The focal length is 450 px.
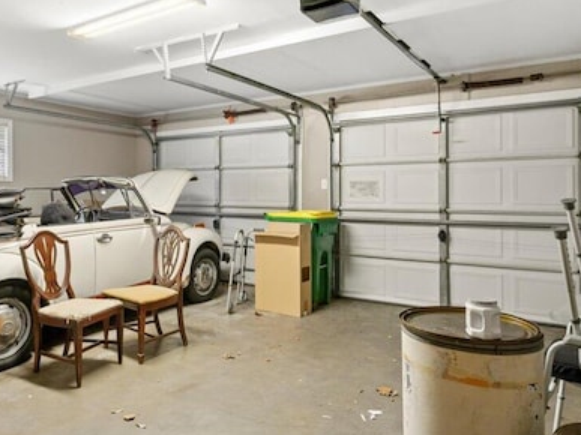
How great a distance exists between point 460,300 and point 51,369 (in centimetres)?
439

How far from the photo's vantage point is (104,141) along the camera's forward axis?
727cm

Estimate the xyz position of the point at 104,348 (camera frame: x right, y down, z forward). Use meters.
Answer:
(-1.60, 1.12, 3.76)

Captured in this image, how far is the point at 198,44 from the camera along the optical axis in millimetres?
4330

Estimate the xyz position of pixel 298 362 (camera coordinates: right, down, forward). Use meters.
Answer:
(0.04, 1.16, 3.76)

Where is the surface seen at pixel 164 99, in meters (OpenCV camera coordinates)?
(-1.91, -1.78, 6.59)

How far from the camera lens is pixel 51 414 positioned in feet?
8.67

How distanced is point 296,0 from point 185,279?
3.18 metres

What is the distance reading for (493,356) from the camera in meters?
1.69

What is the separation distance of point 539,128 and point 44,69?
217 inches

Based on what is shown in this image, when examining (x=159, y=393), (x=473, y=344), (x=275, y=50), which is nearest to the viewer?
(x=473, y=344)

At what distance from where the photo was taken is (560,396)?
2.32m

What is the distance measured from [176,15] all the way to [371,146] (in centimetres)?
321

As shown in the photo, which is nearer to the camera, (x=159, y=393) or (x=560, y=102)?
(x=159, y=393)

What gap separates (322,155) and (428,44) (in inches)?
86.4

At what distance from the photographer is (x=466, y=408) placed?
5.61 ft

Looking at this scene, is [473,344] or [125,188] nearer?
[473,344]

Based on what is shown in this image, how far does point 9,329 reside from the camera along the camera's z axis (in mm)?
3239

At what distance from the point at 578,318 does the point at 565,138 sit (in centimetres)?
346

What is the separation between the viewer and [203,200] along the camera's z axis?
23.7 feet

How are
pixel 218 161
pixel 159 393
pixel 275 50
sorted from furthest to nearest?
pixel 218 161 > pixel 275 50 > pixel 159 393

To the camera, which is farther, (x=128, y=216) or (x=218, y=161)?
(x=218, y=161)

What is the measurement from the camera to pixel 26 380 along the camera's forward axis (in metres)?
3.09
